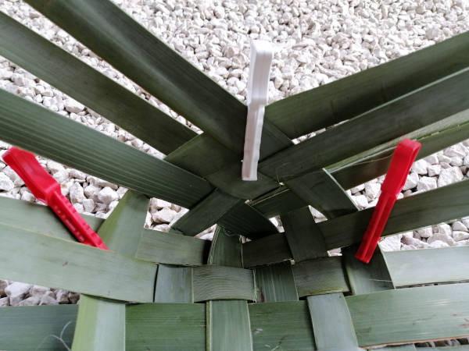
Actual length of the white clothespin near (255, 104), please. Round it. Answer in a sentence.
The longest measurement of the white clothespin near (255, 104) is around 7 cm.
Actual length of the red clothespin near (388, 196), please. Round it. Answer in a sentence.
The longest measurement of the red clothespin near (388, 196) is around 8 cm.
Which one's further back, the white clothespin near (255, 104) or the red clothespin near (388, 196)? Answer in a sentence.
From the camera's viewpoint, the farther of the white clothespin near (255, 104) and the red clothespin near (388, 196) is the red clothespin.
